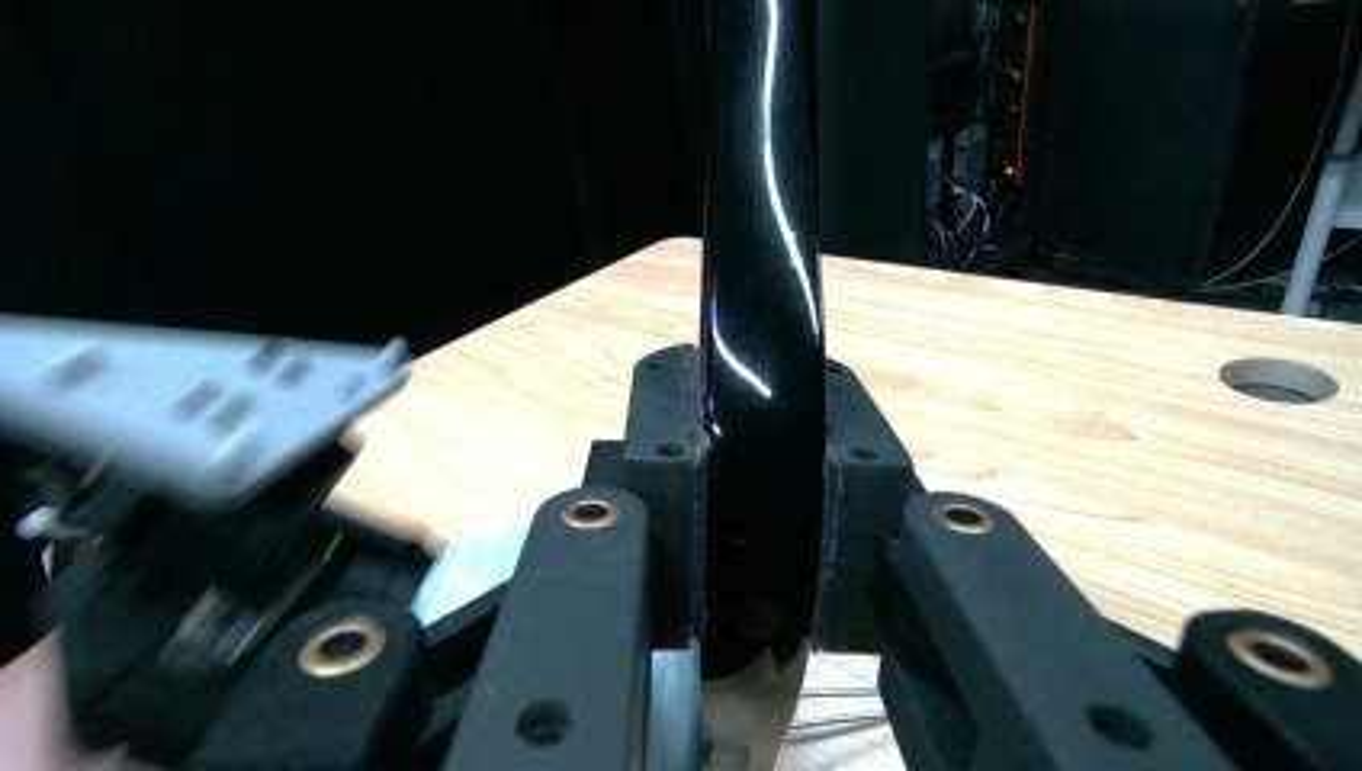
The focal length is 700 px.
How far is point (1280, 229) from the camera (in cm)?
156.7
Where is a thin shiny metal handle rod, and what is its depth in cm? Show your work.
Pixel: (762, 293)
Edge pixels: (701, 337), (820, 337)
Size in the image = 820 - 701 = 119 px
Actual size ≈ 1.4 cm
Depth = focal length × actual size / size in the image = 700 × 1.4 / 119 = 8.2 cm
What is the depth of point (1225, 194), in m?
1.369
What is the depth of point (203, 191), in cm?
87.9
